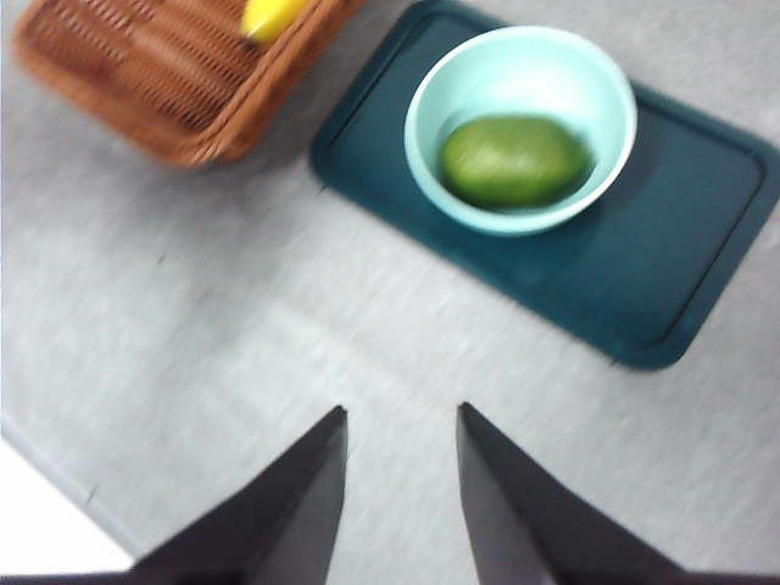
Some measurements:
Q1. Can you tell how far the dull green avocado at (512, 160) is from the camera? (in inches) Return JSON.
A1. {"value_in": 11.9}

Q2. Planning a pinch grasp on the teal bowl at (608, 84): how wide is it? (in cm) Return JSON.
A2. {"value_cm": 12.3}

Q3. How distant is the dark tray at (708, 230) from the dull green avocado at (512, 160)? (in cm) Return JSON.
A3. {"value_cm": 12.7}

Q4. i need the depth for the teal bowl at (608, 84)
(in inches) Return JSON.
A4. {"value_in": 11.8}

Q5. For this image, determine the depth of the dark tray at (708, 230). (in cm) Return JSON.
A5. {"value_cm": 32.4}

